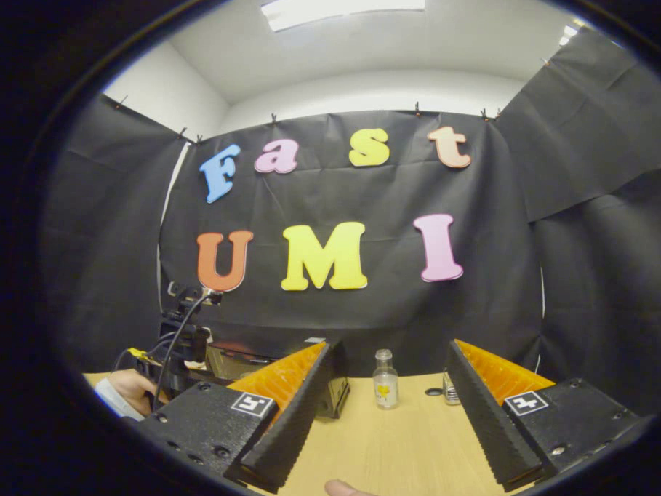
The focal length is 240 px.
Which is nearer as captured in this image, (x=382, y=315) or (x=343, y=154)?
(x=382, y=315)

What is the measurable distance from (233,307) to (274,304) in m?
0.199

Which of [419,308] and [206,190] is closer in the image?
[419,308]

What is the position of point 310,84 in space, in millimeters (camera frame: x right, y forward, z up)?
(-238, 1300, 1337)

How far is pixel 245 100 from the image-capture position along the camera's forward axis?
1.420 metres

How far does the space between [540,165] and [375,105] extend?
97.9 cm

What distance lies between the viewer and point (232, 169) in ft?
3.672

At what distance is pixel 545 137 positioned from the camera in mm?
548

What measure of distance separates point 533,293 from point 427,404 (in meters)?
0.690

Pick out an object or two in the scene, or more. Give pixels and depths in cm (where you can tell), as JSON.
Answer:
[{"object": "oven", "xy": [238, 361]}, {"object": "bottle", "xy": [385, 380], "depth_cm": 46.9}]

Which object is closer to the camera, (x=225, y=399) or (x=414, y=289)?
(x=225, y=399)

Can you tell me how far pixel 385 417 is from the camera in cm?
41.7

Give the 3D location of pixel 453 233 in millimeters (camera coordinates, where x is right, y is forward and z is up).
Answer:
(480, 827, 71)

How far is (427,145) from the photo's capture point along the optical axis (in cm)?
95.0

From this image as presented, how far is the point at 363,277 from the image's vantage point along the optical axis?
0.876 meters

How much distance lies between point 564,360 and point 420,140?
51.31 inches

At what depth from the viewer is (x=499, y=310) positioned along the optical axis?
70.8cm

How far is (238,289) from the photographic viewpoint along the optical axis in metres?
0.951
